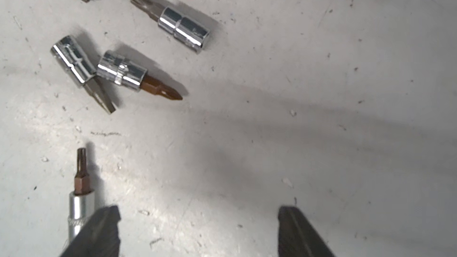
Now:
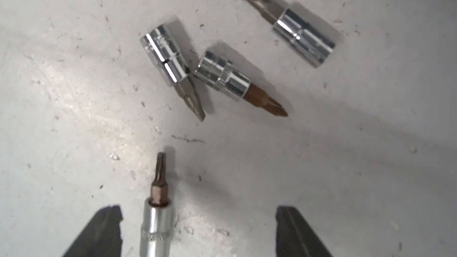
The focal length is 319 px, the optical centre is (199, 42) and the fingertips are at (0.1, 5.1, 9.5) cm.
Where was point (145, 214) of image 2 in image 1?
[70, 205]
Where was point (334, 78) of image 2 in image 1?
[220, 61]
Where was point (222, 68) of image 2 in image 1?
[121, 66]
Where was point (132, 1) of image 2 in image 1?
[46, 21]
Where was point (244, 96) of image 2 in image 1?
[140, 87]
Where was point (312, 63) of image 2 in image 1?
[196, 51]
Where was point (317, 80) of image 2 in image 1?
[206, 65]
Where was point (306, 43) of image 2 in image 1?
[184, 35]
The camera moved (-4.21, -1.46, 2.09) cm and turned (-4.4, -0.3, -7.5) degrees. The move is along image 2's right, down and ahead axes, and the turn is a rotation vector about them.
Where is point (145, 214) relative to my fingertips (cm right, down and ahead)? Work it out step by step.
Match in image 1: (70, 205)
Lens distortion: small
With the camera's turn undone = (70, 205) rotated by (4.4, 0.3, 7.5) degrees = (58, 158)
Shift in x = 58 - 145 = -87 px
Pixels from centre = 58 - 199 = -141 px
Depth = (focal length * move right - pixels from centre * move ahead) / shift = (319 * (-4.21) - (-141) * 2.09) / (-87) = (-1342.99 - (-294.69)) / (-87) = -1048.3 / (-87) = 12.0 cm
Right of the camera ~ -2.0 cm
Down from the camera ~ 6.0 cm
From the fingertips = (right, down, depth) - fingertips = (-2.0, 6.0, 12.0) - (0.1, 5.1, 9.5) = (-2.1, 0.9, 2.5) cm
Is that point where the fingertips would close? no
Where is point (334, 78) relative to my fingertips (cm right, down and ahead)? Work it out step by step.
Match in image 1: (220, 61)
Lens distortion: small
With the camera's turn undone = (220, 61) rotated by (4.4, 0.3, 7.5) degrees = (221, 39)
Shift in x = 221 - 334 = -113 px
Pixels from centre = 221 - 199 = 22 px
Depth = (focal length * move right - pixels from centre * move ahead) / shift = (319 * (-4.21) - 22 * 2.09) / (-113) = (-1342.99 - 45.98) / (-113) = -1388.97 / (-113) = 12.3 cm
Right of the camera = (x - centre x) * depth / focal length = (334 - 199) * 12.3 / 319 = 5.2 cm
Down from the camera = (y - centre y) * depth / focal length = (78 - 42) * 12.3 / 319 = 1.4 cm
From the fingertips = (right, down, depth) - fingertips = (5.2, 1.4, 12.3) - (0.1, 5.1, 9.5) = (5.1, -3.7, 2.8) cm
Is that point where the fingertips would close? no
